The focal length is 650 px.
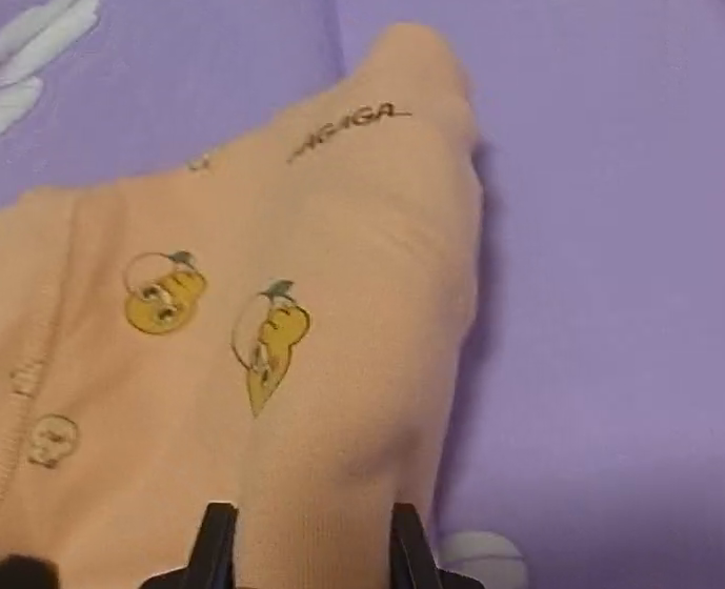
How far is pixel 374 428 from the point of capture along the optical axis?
0.108 metres

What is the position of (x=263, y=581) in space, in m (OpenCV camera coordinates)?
(-0.014, 0.042, 0.088)

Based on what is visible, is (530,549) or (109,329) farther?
(109,329)

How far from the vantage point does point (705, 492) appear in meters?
0.122

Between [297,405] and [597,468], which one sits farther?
[597,468]

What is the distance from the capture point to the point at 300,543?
92mm

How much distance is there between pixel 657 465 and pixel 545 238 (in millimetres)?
71

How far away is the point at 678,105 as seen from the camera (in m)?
0.192

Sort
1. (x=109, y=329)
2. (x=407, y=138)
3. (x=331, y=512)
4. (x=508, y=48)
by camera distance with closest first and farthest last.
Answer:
(x=331, y=512)
(x=407, y=138)
(x=109, y=329)
(x=508, y=48)

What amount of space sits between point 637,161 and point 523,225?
44 millimetres

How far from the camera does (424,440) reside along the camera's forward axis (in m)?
0.116

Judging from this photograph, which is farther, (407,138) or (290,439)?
(407,138)

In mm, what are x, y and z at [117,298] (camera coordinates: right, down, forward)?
(-72, 0, 182)

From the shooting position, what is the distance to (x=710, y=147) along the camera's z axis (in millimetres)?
178

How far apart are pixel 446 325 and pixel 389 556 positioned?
47 millimetres

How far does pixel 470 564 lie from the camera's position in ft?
0.421

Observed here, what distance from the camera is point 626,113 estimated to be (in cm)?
19.6

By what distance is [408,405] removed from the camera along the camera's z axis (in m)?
0.113

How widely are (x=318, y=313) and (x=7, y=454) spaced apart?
0.322ft

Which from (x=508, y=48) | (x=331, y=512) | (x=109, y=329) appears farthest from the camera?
(x=508, y=48)

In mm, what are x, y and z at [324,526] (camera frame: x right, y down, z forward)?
(-6, 35, 95)

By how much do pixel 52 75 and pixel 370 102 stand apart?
30.8 centimetres
